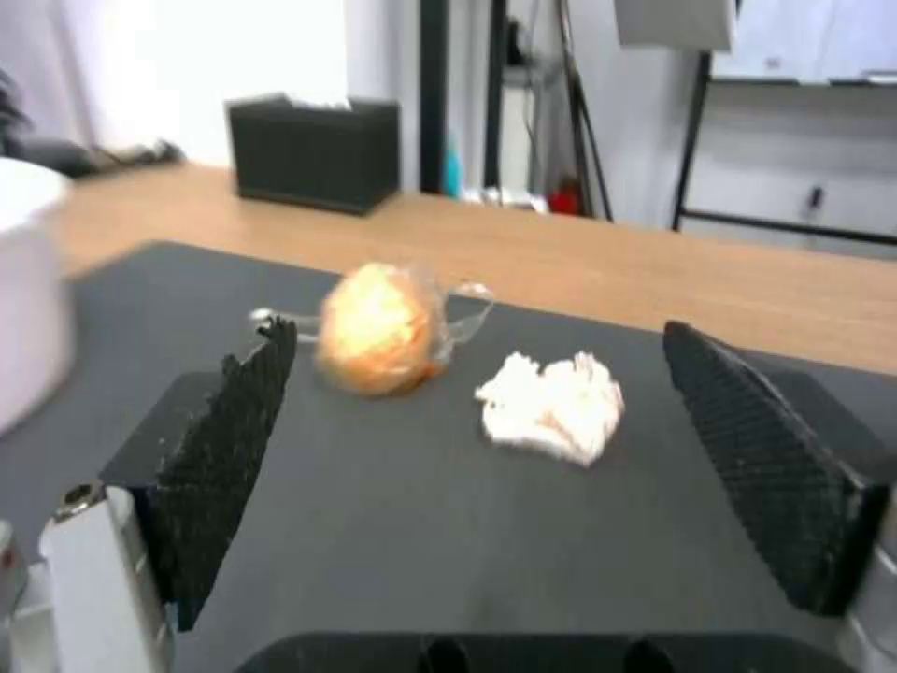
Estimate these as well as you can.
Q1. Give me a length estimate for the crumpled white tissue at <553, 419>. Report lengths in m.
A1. 0.089 metres end to end.

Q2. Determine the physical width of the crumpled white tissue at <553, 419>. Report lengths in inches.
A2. About 2.3 inches, judging by the image.

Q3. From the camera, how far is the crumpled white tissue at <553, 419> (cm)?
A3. Looks like 26.6 centimetres.

